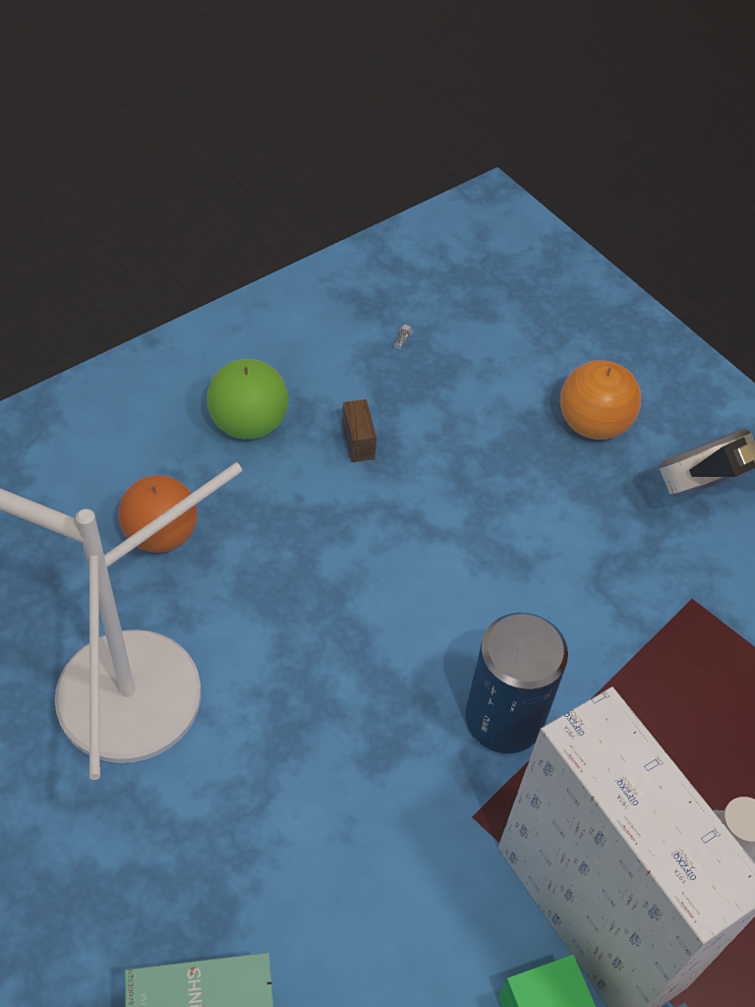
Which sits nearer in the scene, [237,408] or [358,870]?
[358,870]

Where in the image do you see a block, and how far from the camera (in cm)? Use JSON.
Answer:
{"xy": [359, 431], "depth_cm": 116.0}

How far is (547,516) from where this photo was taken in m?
1.153

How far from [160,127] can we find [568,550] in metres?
1.777

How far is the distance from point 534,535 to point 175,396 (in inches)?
14.90

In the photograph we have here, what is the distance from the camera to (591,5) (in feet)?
9.582

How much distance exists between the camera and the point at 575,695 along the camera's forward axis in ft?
3.426

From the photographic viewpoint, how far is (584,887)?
2.750 feet

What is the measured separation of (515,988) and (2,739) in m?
0.448

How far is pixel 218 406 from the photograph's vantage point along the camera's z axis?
1.145m

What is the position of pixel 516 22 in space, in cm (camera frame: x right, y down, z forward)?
(32.4, -112.0, 286.4)

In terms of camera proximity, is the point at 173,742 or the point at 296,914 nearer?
the point at 296,914

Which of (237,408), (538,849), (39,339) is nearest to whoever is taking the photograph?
(538,849)

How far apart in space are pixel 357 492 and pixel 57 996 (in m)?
0.504

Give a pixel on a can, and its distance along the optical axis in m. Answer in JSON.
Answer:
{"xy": [515, 681], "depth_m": 0.913}

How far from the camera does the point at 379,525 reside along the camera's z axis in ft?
3.732

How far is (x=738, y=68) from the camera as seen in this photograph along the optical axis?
2.801 metres

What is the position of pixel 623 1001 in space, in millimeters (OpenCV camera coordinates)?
(173, 349, 863)

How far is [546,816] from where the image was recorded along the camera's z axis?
33.28 inches
